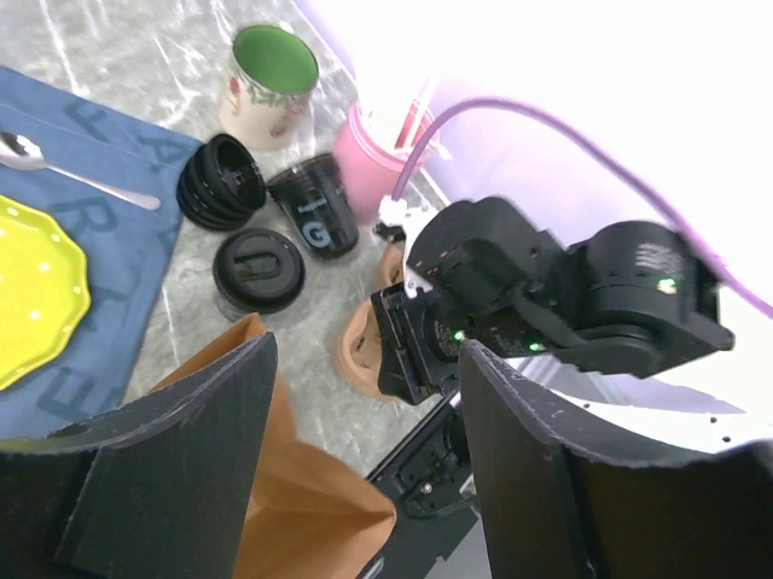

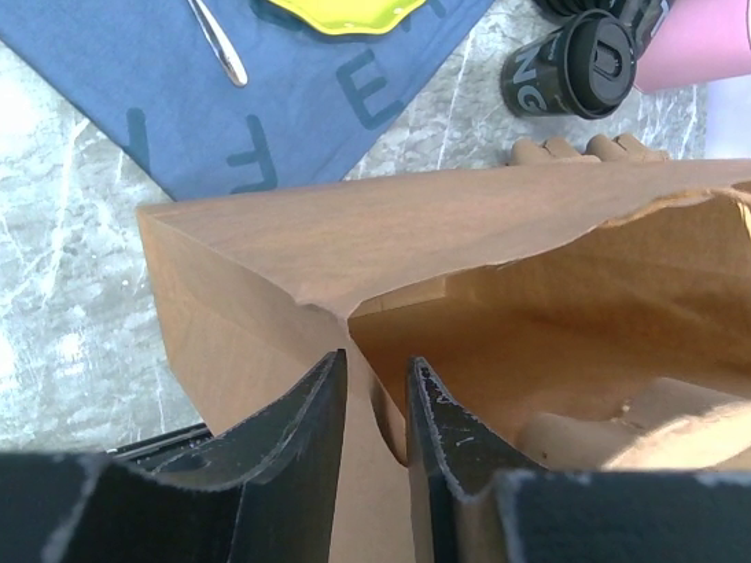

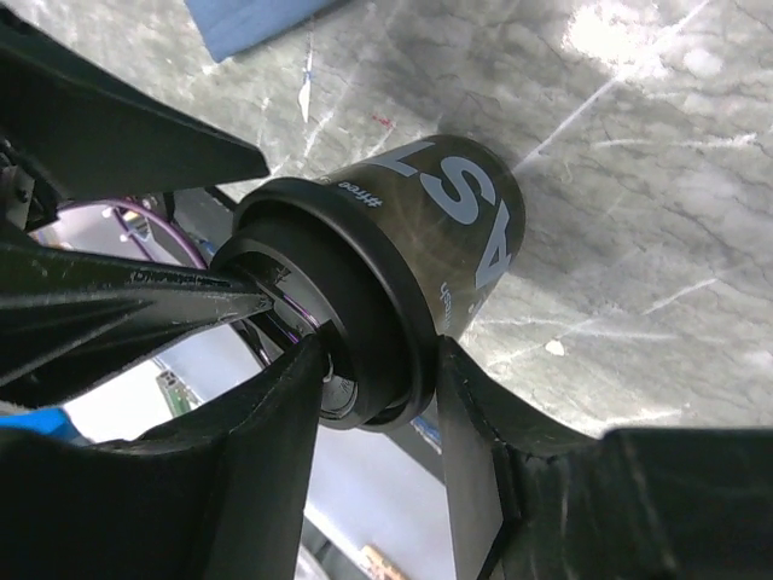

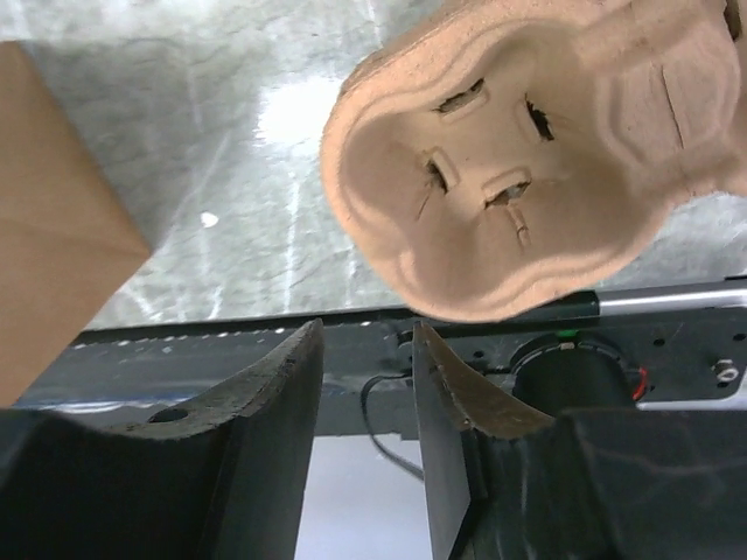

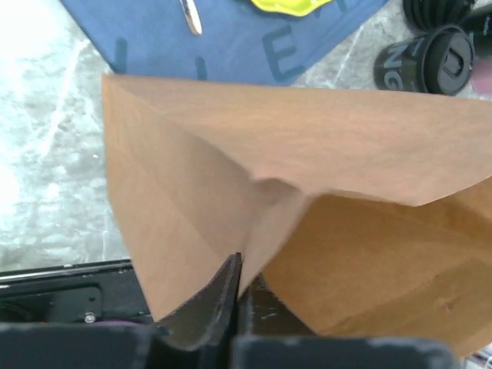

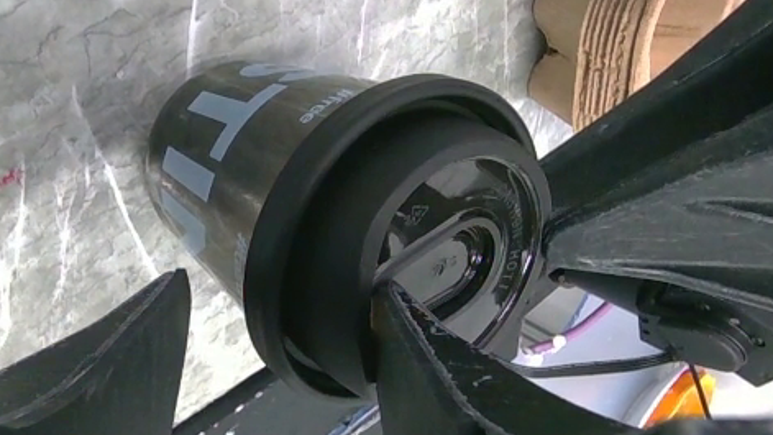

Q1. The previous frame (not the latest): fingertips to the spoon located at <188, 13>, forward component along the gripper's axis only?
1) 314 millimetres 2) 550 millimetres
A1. 1)

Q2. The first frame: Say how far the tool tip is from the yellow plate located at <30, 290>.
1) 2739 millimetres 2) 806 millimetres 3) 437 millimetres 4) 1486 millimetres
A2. 3)

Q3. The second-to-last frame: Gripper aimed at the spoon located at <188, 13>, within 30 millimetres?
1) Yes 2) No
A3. 2)

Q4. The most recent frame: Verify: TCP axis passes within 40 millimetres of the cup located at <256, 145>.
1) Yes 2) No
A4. 1)

